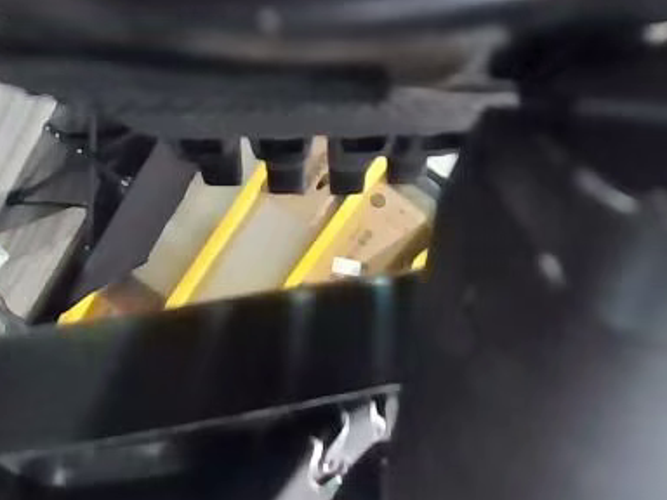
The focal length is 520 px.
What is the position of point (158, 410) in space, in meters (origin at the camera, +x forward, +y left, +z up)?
(0.112, 0.038, -0.035)

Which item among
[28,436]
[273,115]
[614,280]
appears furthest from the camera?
[28,436]

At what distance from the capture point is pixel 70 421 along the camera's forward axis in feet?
0.352

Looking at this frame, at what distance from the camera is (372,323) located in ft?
0.410

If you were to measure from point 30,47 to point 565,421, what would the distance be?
6.0 centimetres

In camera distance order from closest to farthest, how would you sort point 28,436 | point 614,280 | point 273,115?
point 614,280 < point 273,115 < point 28,436

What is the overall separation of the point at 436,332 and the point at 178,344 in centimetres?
7.4

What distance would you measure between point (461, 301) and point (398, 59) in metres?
0.025

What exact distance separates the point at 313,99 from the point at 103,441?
89 millimetres

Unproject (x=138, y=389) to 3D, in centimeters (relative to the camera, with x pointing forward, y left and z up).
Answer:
(11.0, 4.2, -3.0)

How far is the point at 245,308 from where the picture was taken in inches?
4.75

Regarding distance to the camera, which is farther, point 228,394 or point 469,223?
point 228,394

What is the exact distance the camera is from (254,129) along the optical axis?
0.081m

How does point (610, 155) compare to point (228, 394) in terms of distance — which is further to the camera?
point (228, 394)

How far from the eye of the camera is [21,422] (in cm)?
10.5

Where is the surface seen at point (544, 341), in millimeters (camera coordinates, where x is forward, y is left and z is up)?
(47, -19, -8)

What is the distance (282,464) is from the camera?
18.7 centimetres

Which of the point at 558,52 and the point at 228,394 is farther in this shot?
the point at 228,394

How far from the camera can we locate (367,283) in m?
0.128

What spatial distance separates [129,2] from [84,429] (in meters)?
0.094

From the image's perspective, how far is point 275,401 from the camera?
0.119 meters

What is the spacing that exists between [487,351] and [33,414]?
0.318 ft

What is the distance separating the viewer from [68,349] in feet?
0.343
